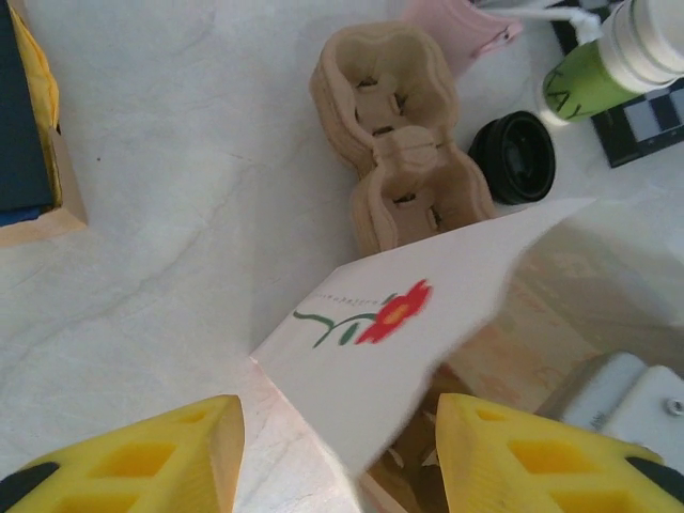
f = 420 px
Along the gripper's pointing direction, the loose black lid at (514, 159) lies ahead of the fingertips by 35.7 centimetres.
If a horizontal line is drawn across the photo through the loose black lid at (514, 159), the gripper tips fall below it.
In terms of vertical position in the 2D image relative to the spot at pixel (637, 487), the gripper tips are further up.
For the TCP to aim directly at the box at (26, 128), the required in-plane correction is 21.5 centimetres to the left and 2.6 centimetres up.
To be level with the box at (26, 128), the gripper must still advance 23.1 centimetres.
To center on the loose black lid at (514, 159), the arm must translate right.
